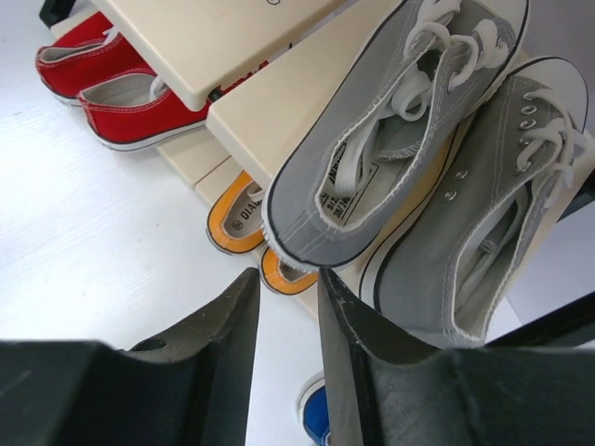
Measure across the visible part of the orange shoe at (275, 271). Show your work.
Physical size ≈ 5.5 cm
Endpoints: (259, 263), (306, 288)
Size in pixels = sqrt((306 - 259)^2 + (288 - 263)^2) = 53 px
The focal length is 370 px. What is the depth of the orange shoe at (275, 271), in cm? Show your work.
Distance from the camera = focal length * physical size / size in pixels = 370 * 5.5 / 53 = 38.4 cm
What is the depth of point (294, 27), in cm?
24.1
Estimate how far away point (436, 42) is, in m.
0.17
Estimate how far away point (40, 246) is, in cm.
38.1
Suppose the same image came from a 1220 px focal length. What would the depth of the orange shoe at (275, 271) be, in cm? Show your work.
Distance from the camera = focal length * physical size / size in pixels = 1220 * 5.5 / 53 = 126.6 cm
